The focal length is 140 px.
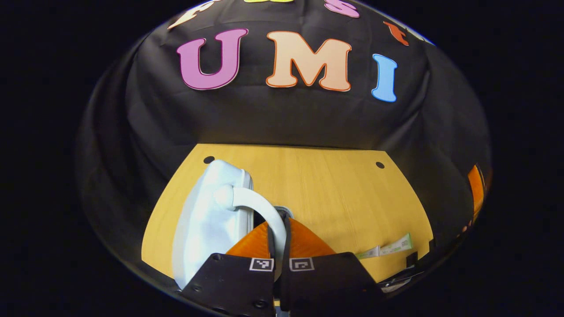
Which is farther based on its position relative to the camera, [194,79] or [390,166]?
[390,166]

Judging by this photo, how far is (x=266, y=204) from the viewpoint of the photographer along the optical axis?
0.408 feet

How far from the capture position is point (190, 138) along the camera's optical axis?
624 millimetres

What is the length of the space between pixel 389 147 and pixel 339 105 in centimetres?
45.5

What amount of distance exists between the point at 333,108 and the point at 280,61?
1.009ft

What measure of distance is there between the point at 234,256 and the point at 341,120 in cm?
65.1

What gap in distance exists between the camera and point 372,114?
535mm

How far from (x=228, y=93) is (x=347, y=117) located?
52.1cm

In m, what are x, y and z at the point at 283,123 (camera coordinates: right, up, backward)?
(0.007, 0.188, -0.586)

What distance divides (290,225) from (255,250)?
0.047 meters

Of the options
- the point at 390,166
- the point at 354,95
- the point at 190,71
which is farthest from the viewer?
the point at 390,166

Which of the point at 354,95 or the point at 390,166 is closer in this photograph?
the point at 354,95

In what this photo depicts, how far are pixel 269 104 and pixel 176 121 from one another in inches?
18.79

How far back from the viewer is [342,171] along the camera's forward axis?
0.562 metres

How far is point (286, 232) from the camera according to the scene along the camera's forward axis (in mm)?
111

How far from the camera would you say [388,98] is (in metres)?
0.461

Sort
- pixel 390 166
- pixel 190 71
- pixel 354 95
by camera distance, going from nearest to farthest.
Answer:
pixel 190 71, pixel 354 95, pixel 390 166

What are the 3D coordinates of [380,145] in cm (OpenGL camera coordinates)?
(57.4, 10.6, -66.9)

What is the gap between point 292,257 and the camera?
0.244 feet

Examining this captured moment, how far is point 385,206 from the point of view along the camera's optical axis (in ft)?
1.349

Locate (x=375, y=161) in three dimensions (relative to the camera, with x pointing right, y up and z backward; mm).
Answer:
(496, 4, -626)

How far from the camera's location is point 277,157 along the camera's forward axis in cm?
61.0
